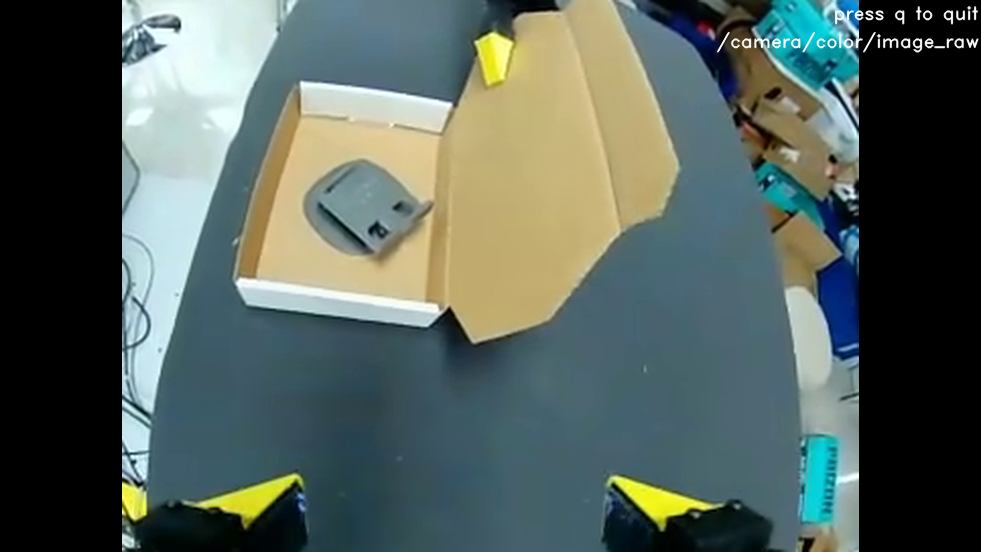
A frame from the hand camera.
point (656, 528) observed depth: 7 centimetres
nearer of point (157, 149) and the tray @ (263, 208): the tray @ (263, 208)
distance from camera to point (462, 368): 32 centimetres
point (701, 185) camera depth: 52 centimetres
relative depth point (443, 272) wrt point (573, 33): 6 centimetres
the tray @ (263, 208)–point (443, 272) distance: 15 centimetres
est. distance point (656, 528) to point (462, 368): 25 centimetres
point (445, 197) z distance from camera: 34 centimetres
